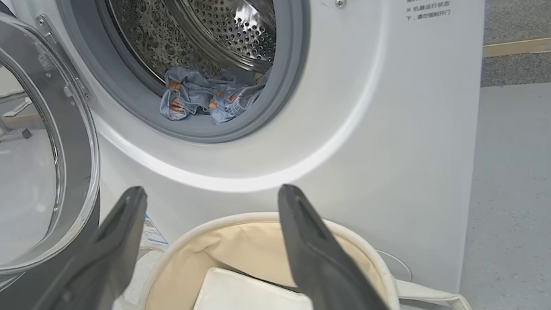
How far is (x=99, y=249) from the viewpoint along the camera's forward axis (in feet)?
0.25

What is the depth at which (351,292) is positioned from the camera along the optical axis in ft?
0.24

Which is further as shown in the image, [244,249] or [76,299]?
[244,249]

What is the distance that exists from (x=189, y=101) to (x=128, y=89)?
9.9 cm

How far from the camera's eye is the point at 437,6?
277mm

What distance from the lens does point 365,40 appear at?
325 mm

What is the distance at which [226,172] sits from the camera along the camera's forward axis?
1.715ft

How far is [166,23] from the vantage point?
718 millimetres

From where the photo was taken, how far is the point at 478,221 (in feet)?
2.16

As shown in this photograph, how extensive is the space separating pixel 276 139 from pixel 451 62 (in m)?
0.21

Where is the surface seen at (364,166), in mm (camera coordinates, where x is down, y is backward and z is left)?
(13, -400, -97)

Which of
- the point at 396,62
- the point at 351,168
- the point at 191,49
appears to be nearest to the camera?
the point at 396,62

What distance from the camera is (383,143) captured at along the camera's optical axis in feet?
1.22

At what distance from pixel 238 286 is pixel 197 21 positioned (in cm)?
60.6

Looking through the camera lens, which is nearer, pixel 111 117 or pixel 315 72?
pixel 315 72

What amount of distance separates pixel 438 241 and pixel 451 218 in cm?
4.3

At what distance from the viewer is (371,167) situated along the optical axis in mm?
398

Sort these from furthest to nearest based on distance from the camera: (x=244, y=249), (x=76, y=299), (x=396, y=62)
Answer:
(x=244, y=249), (x=396, y=62), (x=76, y=299)

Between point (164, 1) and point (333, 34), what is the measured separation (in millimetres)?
555

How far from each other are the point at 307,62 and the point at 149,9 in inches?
19.28

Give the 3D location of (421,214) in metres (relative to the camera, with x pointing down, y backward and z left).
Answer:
(0.068, -0.420, -0.165)

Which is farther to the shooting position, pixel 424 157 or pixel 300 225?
pixel 424 157

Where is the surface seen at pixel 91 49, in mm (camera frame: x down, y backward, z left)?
(-156, -449, 270)
